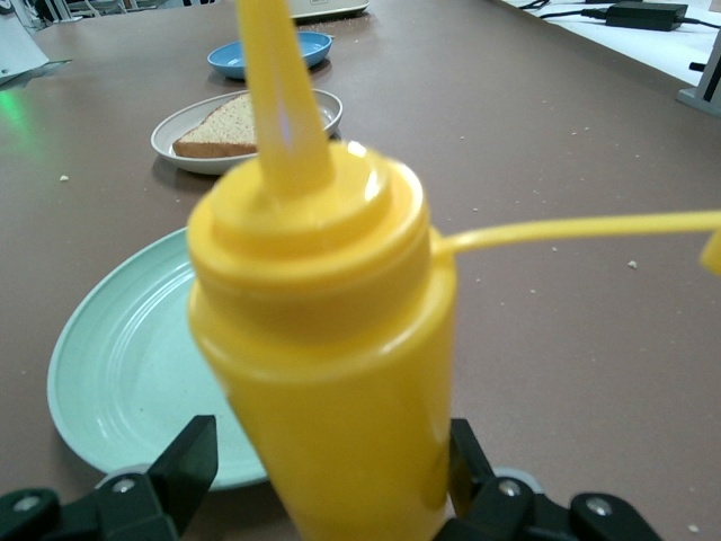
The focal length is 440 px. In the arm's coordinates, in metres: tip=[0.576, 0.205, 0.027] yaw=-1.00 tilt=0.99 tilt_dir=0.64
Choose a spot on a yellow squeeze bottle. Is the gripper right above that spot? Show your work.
Yellow squeeze bottle: pixel (321, 304)
Where the gripper would land: (346, 473)
Gap right in the image ~ 0.016 m (measured parallel to the ground, though from here the point appears left of the landing spot)
Gap up in the image ~ -0.047 m (measured parallel to the ground, though from here the point appears above the landing spot)
Image right, in the arm's axes = (cos(yaw), sin(yaw)) = (cos(-1.00), sin(-1.00)) = (0.540, -0.841)
Image up, in the arm's axes = (-sin(yaw), cos(yaw)) = (0.841, 0.540)
Move = gap right * image right + gap up * image up = 0.016 * (0.540, -0.841) + (-0.047) * (0.841, 0.540) = (-0.031, -0.039) m
New position = tip + move = (0.576, 0.205) + (-0.031, -0.039) = (0.545, 0.166) m
Distance to move = sqrt((-0.031)**2 + (-0.039)**2) = 0.050 m
Lined up (within 0.02 m)? 0.050 >= 0.02, so no
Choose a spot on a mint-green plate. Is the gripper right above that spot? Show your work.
Mint-green plate: pixel (128, 377)
Where the gripper would land: (346, 473)
Gap right in the image ~ -0.114 m
Gap up in the image ~ 0.053 m
Image right, in the arm's axes = (cos(yaw), sin(yaw)) = (cos(-1.00), sin(-1.00)) = (0.540, -0.841)
Image up, in the arm's axes = (-sin(yaw), cos(yaw)) = (0.841, 0.540)
Move = gap right * image right + gap up * image up = -0.114 * (0.540, -0.841) + 0.053 * (0.841, 0.540) = (-0.017, 0.124) m
New position = tip + move = (0.576, 0.205) + (-0.017, 0.124) = (0.559, 0.329) m
Distance to move = sqrt((-0.017)**2 + 0.124**2) = 0.125 m
Lined up (within 0.02 m)? 0.125 >= 0.02, so no
